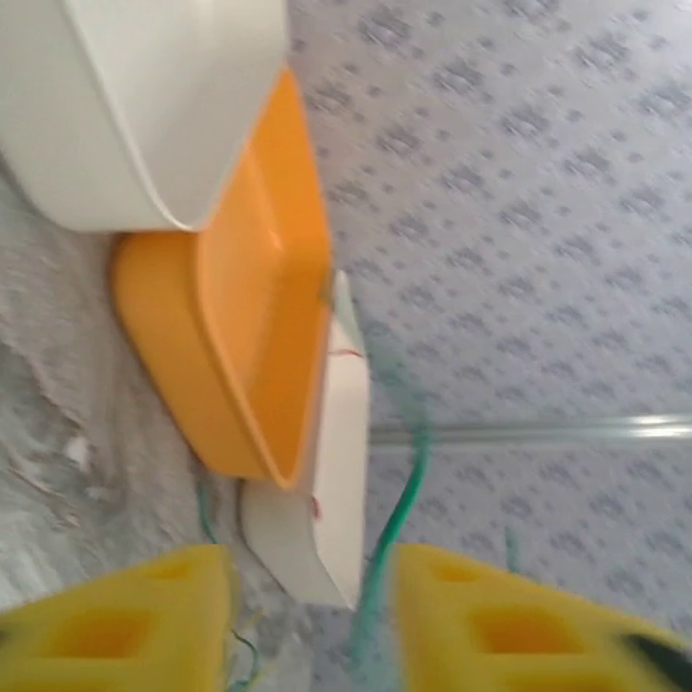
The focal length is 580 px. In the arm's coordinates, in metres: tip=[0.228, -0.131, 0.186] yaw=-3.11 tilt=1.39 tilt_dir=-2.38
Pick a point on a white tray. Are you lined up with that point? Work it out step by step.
White tray: at (83, 129)
Spot straight below the gripper: left of the picture
Gap right in the picture ≈ 0.084 m
Gap up in the picture ≈ 0.166 m
Picture right, in the arm's axes = (cos(yaw), sin(yaw)) = (cos(-3.11), sin(-3.11)) = (-1.000, -0.032)
Picture up, in the arm's axes = (-sin(yaw), cos(yaw)) = (0.032, -1.000)
Move = gap right · picture right + gap up · picture up = 0.084 · (-1.000, -0.032) + 0.166 · (0.032, -1.000) = (-0.079, -0.169) m
Target = tip + move = (0.228, -0.131) + (-0.079, -0.169) = (0.149, -0.300) m
Length of the move = √((-0.079)² + (-0.169)²) = 0.187 m
Lined up (within 0.02 m)? 0.187 ≥ 0.02, so no
